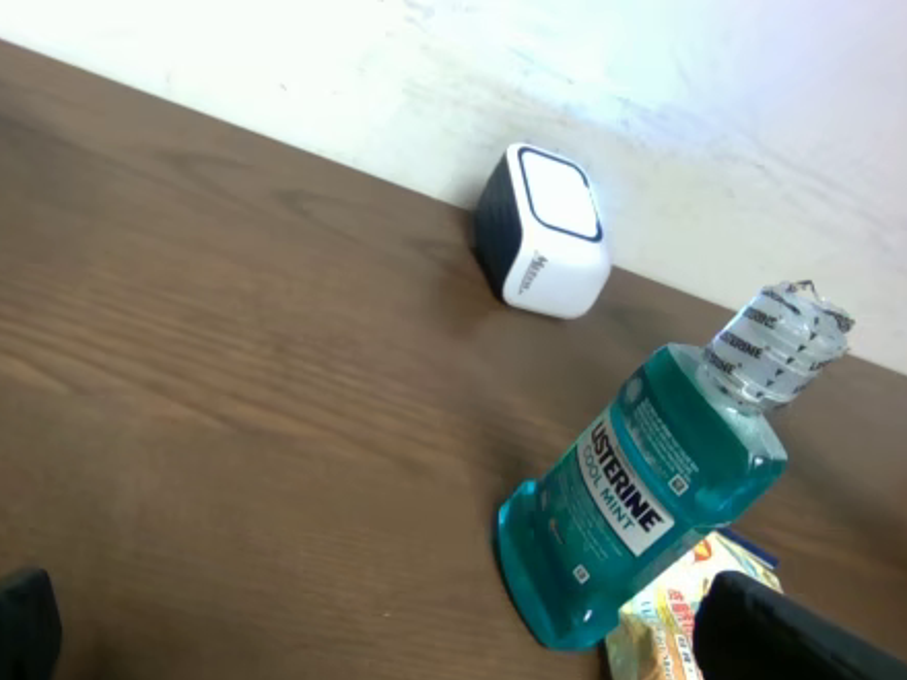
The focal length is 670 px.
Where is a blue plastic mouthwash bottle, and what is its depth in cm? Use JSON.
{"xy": [673, 462], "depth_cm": 24.2}
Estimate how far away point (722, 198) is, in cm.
64.8
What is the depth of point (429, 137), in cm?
58.8
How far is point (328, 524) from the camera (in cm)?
30.2
